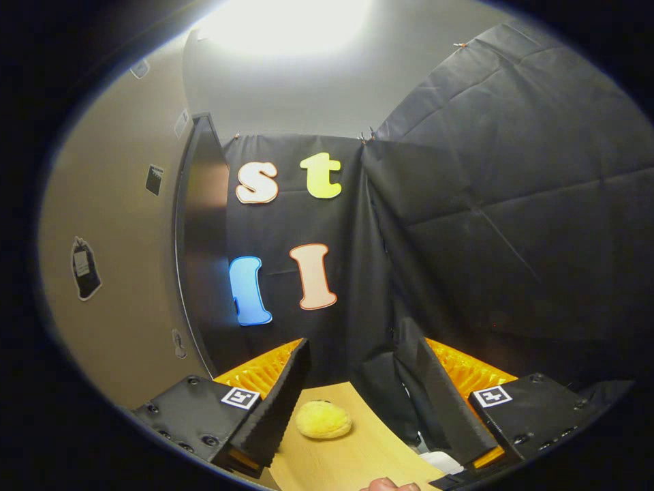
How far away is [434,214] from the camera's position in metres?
0.590

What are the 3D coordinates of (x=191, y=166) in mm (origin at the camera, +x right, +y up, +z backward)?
(-256, 161, -319)

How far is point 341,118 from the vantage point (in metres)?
1.094

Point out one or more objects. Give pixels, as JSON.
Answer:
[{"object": "desk", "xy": [361, 450]}]

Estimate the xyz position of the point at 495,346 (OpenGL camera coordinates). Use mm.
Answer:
(440, -313, -396)

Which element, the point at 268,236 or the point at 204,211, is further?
the point at 268,236

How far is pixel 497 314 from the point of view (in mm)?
394

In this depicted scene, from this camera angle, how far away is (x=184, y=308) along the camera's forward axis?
0.957 feet

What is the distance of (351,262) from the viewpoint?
977mm

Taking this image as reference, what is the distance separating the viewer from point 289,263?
90.8 centimetres

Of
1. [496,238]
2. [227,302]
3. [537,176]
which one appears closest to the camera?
[537,176]

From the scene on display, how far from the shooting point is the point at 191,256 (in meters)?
0.339

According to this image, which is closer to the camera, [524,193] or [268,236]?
[524,193]

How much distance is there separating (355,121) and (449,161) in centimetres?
84.7

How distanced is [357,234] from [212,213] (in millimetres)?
660

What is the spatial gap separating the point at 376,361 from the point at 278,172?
1.095 meters

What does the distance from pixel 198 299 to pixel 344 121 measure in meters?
1.244

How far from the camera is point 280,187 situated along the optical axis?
94.9cm
